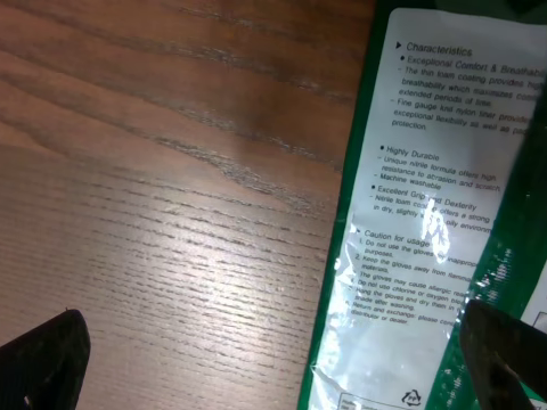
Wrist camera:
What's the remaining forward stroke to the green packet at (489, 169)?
The approach-axis offset between the TCP and the green packet at (489, 169) is 50 millimetres.
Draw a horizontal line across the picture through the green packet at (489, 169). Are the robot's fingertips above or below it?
In the picture, the robot's fingertips are below the green packet at (489, 169).
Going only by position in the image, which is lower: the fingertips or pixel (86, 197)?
The fingertips are lower in the image.
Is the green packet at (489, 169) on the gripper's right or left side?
Aligning the TCP with the green packet at (489, 169) requires a shift to the right.
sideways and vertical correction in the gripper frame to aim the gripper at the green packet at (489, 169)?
In gripper coordinates, pointing the fingers straight at the green packet at (489, 169) calls for a shift of 77 millimetres right and 29 millimetres up.
